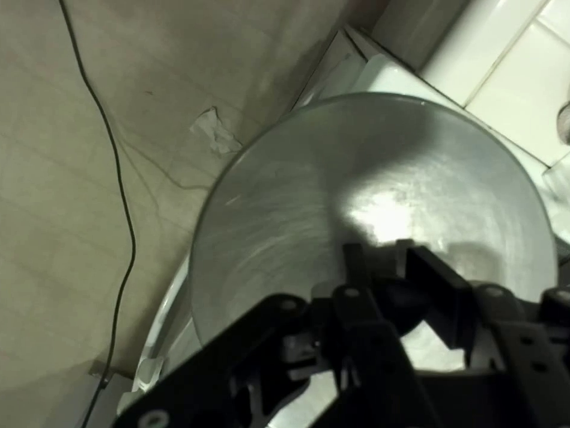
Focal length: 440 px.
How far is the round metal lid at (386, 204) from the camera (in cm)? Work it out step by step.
Real span ≈ 13.1 cm
Endpoints: (196, 230), (532, 185)
Span in pixels = √((532 - 196)² + (230 - 185)²) = 339 px
Depth = focal length × real span / span in pixels = 440 × 13.1 / 339 = 17.0 cm
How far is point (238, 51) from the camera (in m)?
1.27
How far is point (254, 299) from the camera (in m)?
0.17
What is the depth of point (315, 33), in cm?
123.8
